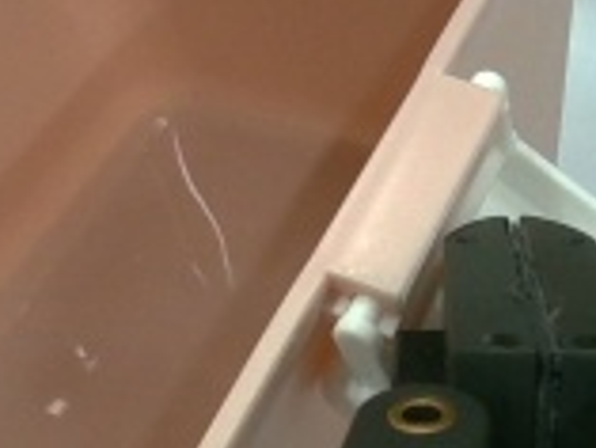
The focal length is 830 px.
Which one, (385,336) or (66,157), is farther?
(66,157)

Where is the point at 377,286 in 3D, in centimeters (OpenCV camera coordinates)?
(0.8, 0.6, 8.0)

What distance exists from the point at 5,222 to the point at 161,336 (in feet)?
0.195

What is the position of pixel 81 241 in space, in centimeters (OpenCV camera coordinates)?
(-6.3, 0.6, 26.7)

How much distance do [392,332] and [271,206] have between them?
7.17 inches

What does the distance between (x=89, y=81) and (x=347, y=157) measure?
0.276ft

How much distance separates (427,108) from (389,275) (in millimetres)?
21

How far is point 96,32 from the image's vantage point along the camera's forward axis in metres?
0.279

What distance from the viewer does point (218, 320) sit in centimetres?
24.2

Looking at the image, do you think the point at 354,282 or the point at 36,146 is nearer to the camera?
the point at 354,282

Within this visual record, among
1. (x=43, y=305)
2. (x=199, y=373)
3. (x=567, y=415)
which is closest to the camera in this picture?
(x=567, y=415)

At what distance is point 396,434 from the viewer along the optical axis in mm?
70

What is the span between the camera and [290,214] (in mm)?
261

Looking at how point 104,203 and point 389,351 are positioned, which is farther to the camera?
point 104,203

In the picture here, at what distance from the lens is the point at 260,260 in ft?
0.827

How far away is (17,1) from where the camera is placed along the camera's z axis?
25.3 cm

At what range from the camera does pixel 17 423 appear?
9.22 inches

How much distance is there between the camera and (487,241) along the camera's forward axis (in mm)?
96

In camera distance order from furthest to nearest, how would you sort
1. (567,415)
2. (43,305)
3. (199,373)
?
(43,305), (199,373), (567,415)

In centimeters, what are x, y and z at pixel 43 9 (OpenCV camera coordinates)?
(-7.0, -6.1, 26.1)

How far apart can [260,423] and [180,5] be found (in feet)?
0.710

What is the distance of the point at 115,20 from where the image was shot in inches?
11.04

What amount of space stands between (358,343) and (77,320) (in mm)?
183
